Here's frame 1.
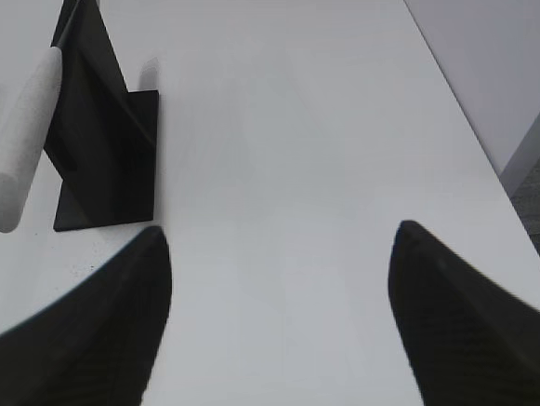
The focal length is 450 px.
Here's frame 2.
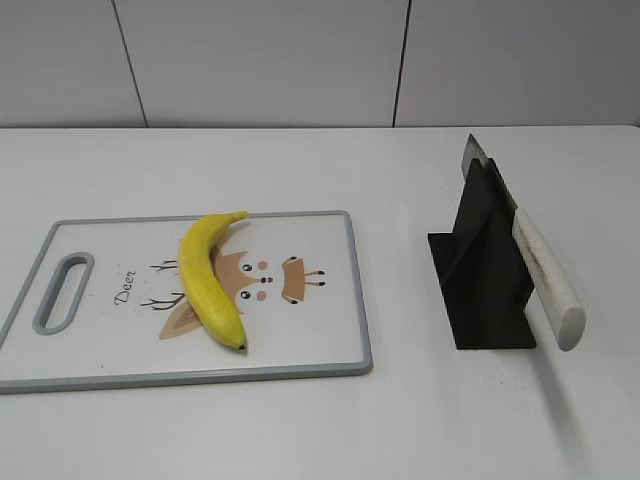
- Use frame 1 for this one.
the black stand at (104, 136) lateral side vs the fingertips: Left.
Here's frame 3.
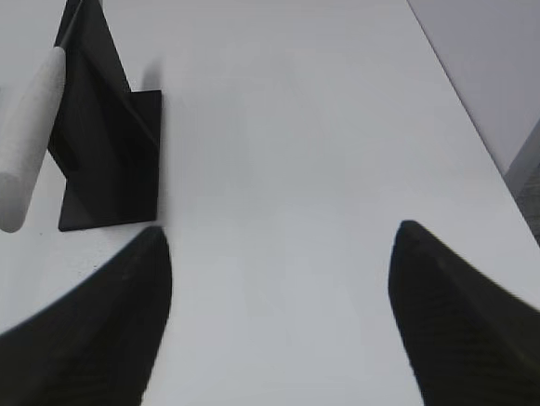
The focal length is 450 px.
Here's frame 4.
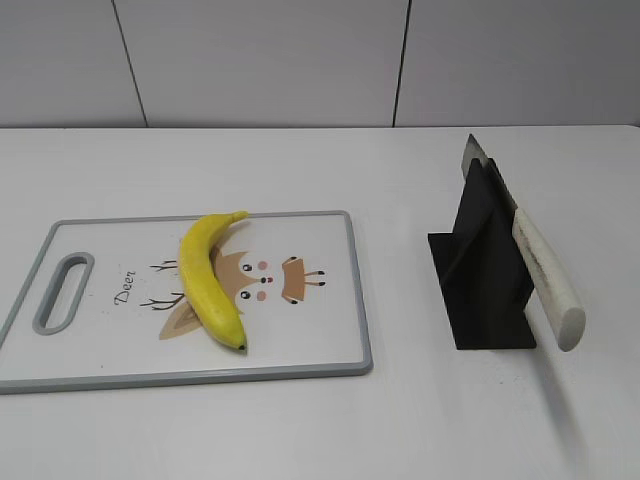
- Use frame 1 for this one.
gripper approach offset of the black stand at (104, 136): 256 millimeters.
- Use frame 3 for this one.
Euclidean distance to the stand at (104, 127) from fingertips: 293 millimeters.
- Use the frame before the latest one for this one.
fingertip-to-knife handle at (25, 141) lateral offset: Left: 133 millimeters.
